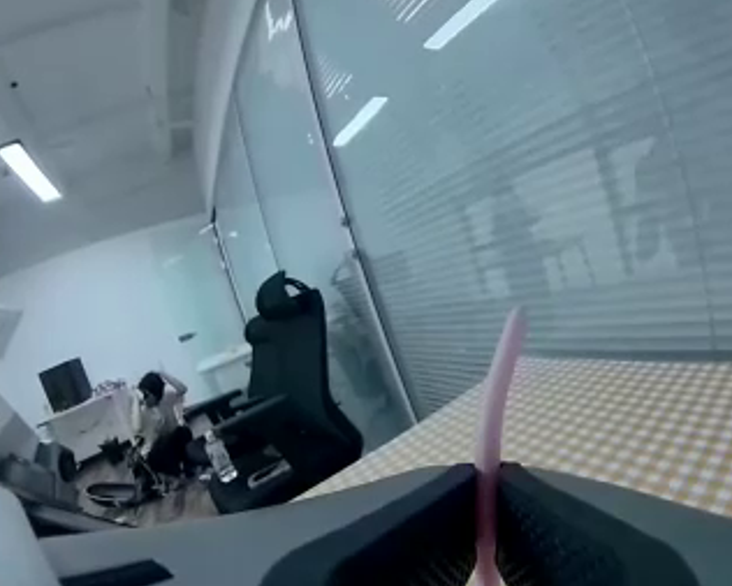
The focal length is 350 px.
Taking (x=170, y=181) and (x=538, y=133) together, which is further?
(x=170, y=181)

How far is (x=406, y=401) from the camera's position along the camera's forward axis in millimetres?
1159

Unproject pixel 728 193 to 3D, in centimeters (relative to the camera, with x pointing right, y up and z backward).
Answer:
(39.9, 12.2, -25.0)

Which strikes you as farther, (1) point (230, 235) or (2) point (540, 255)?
(1) point (230, 235)

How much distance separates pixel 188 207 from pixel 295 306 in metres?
3.983

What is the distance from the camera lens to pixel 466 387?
86.1 centimetres

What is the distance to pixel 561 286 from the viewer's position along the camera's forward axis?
0.513 meters

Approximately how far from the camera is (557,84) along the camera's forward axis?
41.0 cm

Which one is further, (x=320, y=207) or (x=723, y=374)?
(x=320, y=207)

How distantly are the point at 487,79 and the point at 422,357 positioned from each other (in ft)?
2.425

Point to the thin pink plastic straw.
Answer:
(501, 376)

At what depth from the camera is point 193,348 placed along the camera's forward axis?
14.365 feet

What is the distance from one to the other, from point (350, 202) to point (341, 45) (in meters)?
0.453

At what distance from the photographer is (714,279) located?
11.42 inches

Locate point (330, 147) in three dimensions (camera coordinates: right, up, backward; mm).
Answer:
(-129, 458, -1109)

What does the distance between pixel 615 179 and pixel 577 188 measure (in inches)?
2.44

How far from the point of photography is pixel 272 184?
1.756 m

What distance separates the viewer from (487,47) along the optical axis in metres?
0.495
